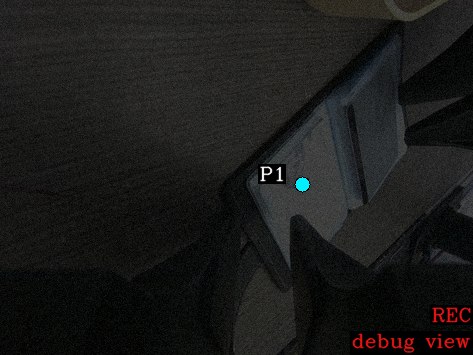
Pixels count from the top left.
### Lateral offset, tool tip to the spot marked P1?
2.1 cm right, more or less.

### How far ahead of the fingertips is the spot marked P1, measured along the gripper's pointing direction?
2.6 cm from the fingertips.

